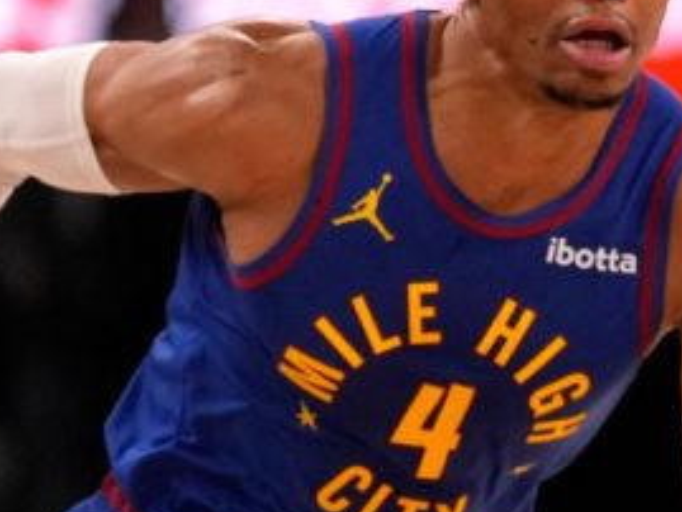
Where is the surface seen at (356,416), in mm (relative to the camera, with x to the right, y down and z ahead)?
(21, 226, 10195)

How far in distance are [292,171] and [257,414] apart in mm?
377

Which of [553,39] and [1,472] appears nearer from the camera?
[553,39]

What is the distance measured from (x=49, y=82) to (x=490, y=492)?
2.89ft

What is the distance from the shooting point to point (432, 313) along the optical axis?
33.2 feet

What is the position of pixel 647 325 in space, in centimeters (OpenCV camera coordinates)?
(43, 10, 1029)

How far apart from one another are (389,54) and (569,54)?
0.48 metres

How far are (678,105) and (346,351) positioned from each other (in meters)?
0.75

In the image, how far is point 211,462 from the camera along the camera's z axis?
10.4 meters

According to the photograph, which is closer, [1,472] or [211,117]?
[211,117]

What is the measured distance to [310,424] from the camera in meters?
10.2

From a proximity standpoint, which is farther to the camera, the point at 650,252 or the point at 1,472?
the point at 1,472

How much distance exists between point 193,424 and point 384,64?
591 mm

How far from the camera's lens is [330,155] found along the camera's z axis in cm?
1013

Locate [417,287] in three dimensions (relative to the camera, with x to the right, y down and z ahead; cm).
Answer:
(11, 4, 1012)

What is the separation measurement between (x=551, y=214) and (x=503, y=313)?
0.17 meters

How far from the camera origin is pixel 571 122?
33.6 ft

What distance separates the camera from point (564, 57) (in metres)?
9.94

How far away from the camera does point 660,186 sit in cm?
1034

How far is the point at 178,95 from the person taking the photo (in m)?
10.2

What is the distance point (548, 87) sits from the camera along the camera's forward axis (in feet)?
32.8
